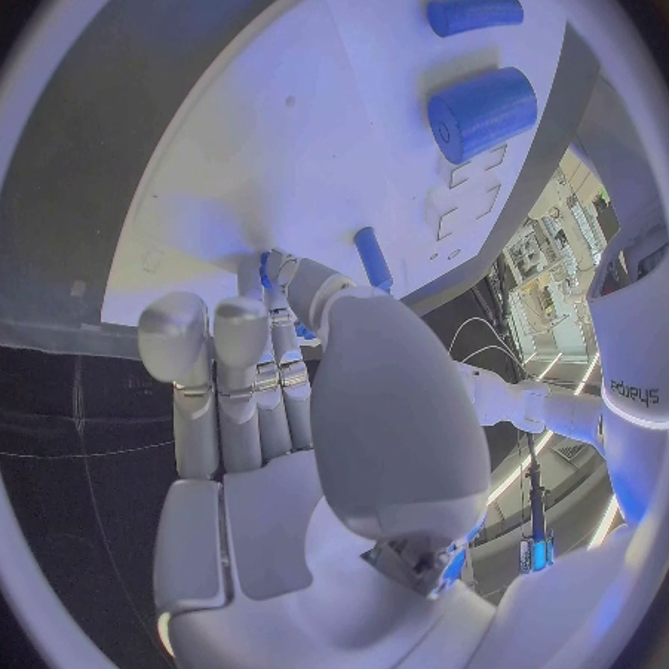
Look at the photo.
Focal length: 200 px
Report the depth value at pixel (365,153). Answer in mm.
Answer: 98 mm.
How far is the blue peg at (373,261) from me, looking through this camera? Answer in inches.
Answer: 5.5 in.
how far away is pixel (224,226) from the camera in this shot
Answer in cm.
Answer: 10.5 cm.
